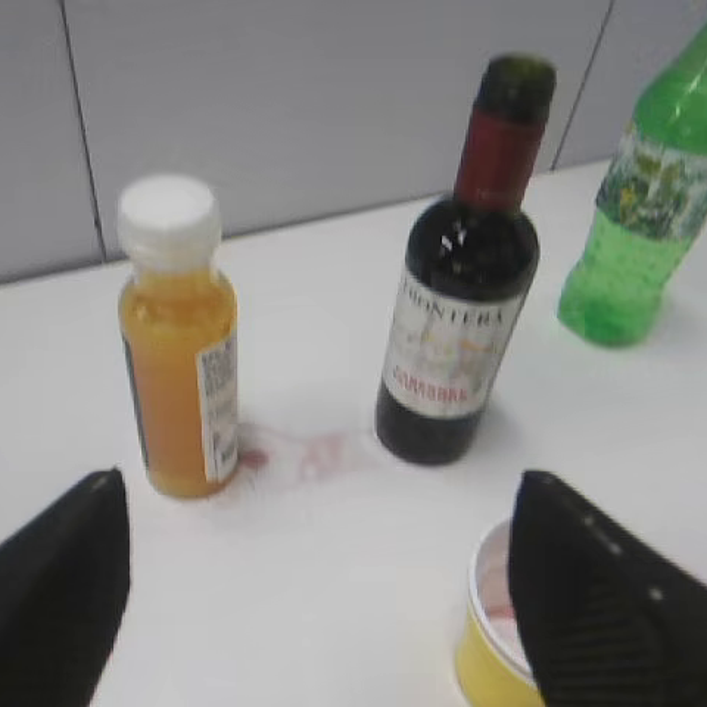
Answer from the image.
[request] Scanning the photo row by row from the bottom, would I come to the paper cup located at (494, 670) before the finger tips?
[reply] yes
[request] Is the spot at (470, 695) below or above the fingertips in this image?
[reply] below
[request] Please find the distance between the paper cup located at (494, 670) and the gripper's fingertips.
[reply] 7.4 in
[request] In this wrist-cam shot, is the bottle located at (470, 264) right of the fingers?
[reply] yes
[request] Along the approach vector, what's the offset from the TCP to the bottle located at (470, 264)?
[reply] 7.8 in
